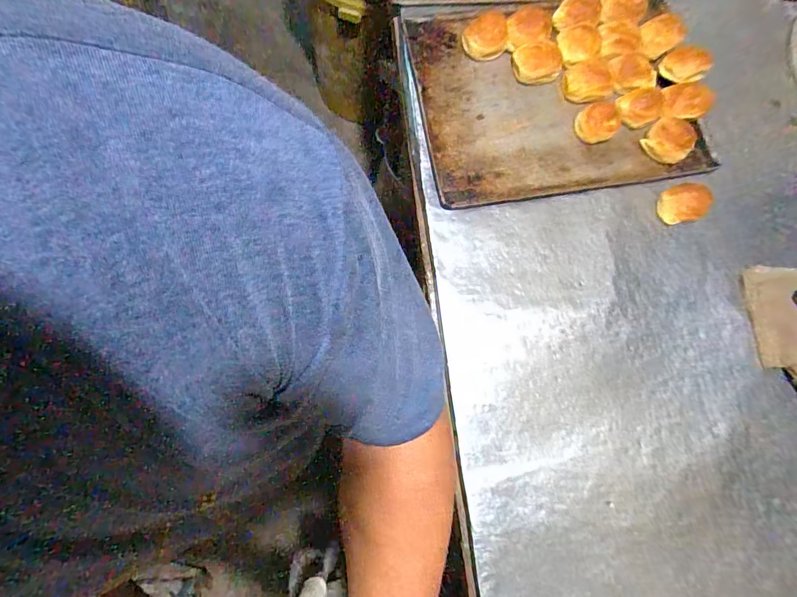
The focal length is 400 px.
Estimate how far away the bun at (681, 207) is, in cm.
60.9
